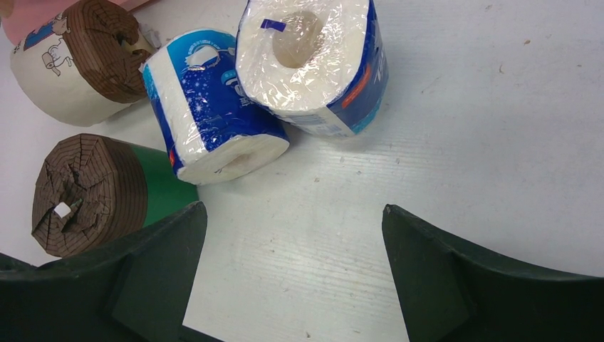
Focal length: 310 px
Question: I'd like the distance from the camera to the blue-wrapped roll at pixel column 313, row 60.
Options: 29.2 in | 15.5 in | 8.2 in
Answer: 8.2 in

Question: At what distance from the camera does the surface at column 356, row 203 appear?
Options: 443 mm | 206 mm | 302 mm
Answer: 302 mm

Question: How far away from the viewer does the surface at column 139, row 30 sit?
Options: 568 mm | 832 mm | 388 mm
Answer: 388 mm

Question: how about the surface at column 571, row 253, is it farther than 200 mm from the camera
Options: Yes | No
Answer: Yes

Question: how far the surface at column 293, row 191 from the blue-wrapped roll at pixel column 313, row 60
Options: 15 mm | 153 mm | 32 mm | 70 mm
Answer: 153 mm

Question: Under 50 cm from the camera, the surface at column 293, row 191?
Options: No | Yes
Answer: Yes

